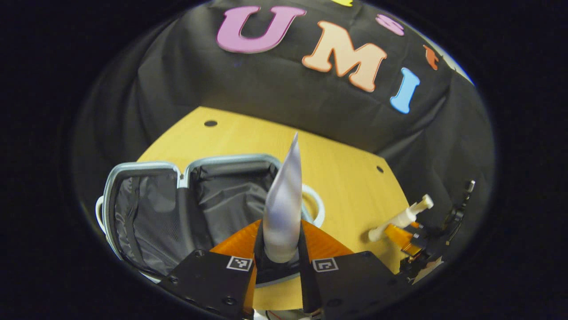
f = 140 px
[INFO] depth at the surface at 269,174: 36.3 cm
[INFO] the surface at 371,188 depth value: 48.7 cm
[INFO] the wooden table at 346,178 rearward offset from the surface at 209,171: 19.8 cm
